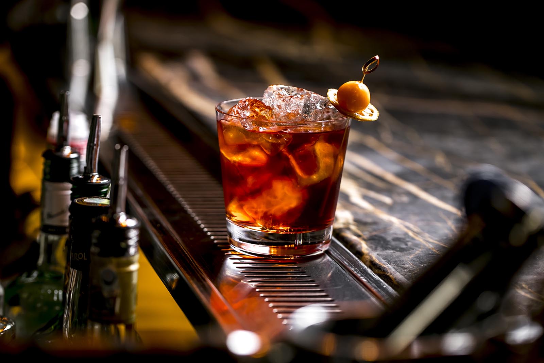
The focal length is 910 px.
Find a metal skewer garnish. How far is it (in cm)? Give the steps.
Position in the image: (363, 96)
Edge pixels: (350, 117), (374, 55)
Span in the image = √((374 − 350)² + (117 − 55)²) = 66 px
Real span ≈ 4.2 cm
Distance = focal length × real span ÷ span in the image = 910 × 4.2 ÷ 66 = 57.9 cm
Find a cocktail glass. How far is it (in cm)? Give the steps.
Position in the image: (281, 182)
Edge pixels: (261, 98), (286, 257)
Span in the image = √((286 − 261)² + (257 − 98)²) = 161 px
Real span ≈ 10.5 cm
Distance = focal length × real span ÷ span in the image = 910 × 10.5 ÷ 161 = 59.3 cm
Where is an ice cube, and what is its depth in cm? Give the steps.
Position in the image: (299, 105)
Edge pixels: (262, 96), (343, 116)
Span in the image = √((343 − 262)² + (116 − 96)²) = 83 px
Real span ≈ 5.4 cm
Distance = focal length × real span ÷ span in the image = 910 × 5.4 ÷ 83 = 59.2 cm
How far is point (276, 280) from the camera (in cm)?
58.8
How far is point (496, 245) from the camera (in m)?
0.453
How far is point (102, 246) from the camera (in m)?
0.566
